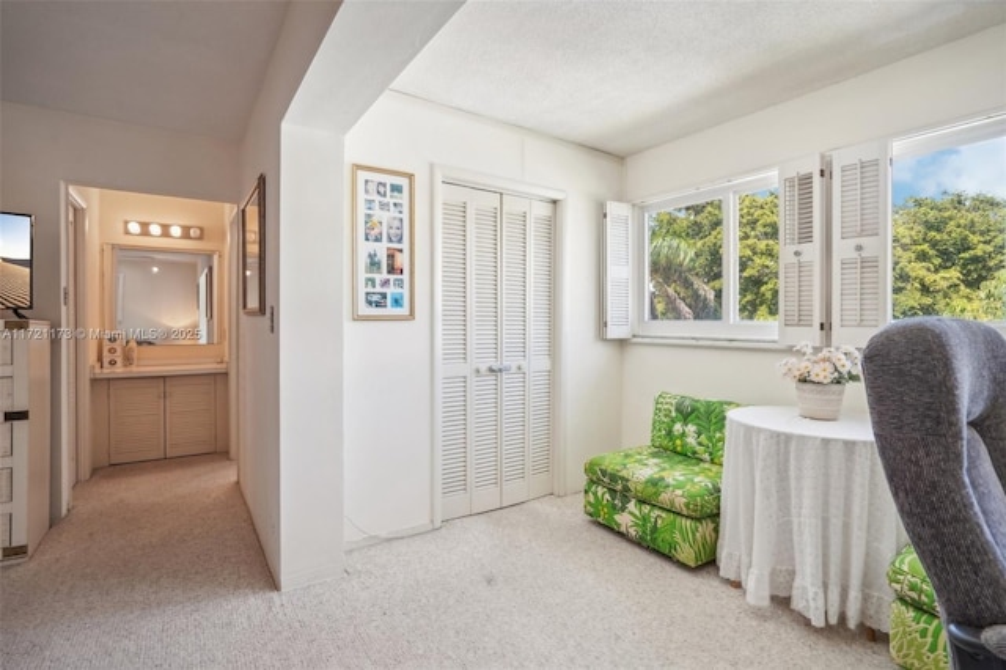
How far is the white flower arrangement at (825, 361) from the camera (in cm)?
223.8
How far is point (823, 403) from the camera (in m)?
2.21
